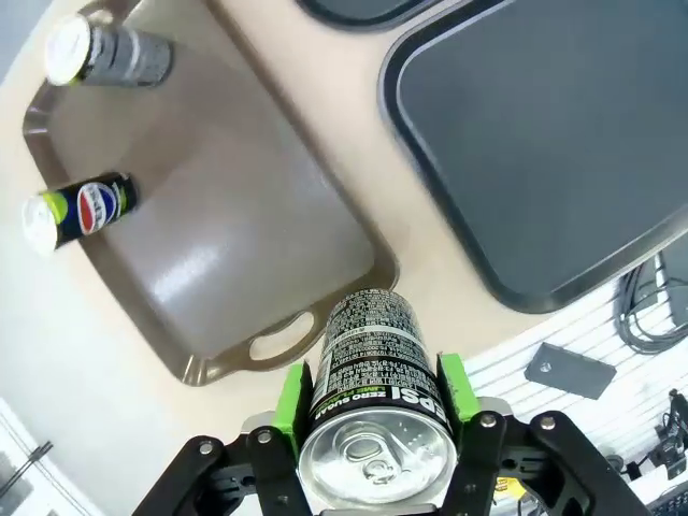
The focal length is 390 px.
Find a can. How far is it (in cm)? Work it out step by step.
Location: (370, 366)
Edge pixels: (312, 398), (441, 398)
Apparent span = 441 - 312 = 129 px
Real span ≈ 4.2 cm
Distance = focal length × real span / apparent span = 390 × 4.2 / 129 = 12.7 cm
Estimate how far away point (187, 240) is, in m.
0.357
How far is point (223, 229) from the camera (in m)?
0.347
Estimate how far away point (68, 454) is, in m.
0.606
